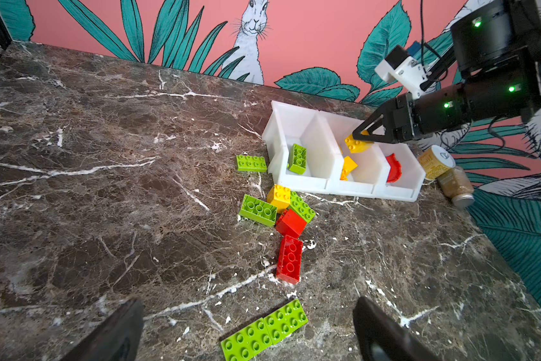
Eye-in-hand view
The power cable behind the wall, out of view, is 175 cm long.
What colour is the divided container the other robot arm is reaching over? The container is white.
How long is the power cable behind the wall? The power cable behind the wall is 175 cm long.
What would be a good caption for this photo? A robot arm sorts toy bricks into a divided bin on a marble-patterned table.
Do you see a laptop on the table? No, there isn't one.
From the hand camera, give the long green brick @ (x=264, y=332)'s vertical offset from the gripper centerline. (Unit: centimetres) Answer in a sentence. The gripper's vertical error to the long green brick @ (x=264, y=332), expressed in its own frame, is 20.9 centimetres down.
